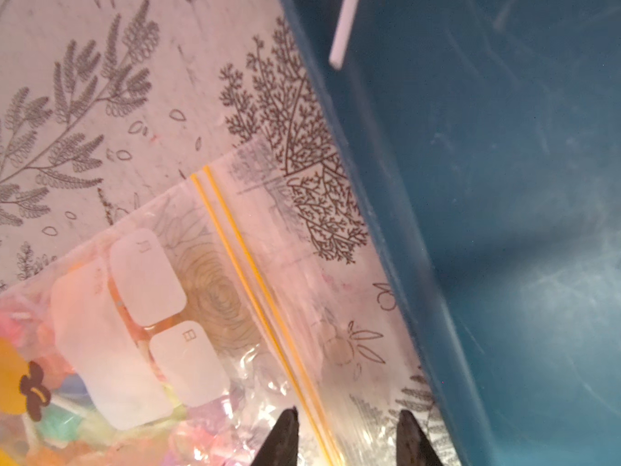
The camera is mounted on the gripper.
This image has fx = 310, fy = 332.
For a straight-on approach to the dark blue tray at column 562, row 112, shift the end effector five centimetres right and eight centimetres up.
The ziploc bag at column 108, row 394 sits ten centimetres from the gripper's fingertips.
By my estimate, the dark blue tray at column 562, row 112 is seven centimetres from the camera.
